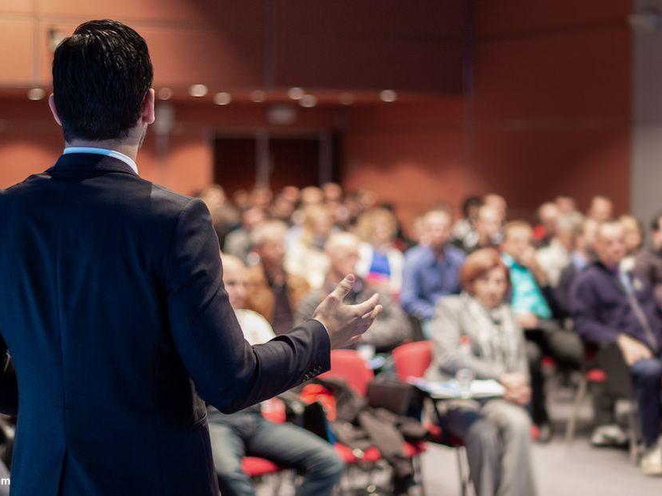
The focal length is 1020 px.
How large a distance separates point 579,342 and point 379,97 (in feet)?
24.0

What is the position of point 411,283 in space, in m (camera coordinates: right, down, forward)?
(0.62, 0.27, 7.79)

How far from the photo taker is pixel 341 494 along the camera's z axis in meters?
5.17

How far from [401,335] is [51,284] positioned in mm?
4911

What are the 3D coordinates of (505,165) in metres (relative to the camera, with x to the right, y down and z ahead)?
(2.37, -1.13, 13.84)

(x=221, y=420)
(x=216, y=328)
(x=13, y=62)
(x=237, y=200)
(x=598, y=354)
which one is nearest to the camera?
(x=216, y=328)

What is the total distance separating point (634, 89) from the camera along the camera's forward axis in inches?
464

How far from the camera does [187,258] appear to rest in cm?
155

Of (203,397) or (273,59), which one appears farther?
(273,59)

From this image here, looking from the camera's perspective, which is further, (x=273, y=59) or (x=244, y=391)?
(x=273, y=59)

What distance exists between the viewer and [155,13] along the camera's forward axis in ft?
37.7

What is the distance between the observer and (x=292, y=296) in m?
6.65

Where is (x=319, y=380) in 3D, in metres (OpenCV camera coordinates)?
(-0.06, 0.67, 5.12)

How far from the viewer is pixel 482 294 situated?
5575 mm

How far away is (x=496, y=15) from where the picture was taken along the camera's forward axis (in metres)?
13.6

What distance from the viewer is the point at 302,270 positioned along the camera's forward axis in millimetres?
8327

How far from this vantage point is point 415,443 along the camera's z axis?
16.6 ft

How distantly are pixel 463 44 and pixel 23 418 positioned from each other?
499 inches

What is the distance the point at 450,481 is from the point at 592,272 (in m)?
1.80

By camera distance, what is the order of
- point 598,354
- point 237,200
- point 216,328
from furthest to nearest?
point 237,200, point 598,354, point 216,328

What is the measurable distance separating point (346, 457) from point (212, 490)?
10.5 feet

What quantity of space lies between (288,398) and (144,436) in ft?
11.1
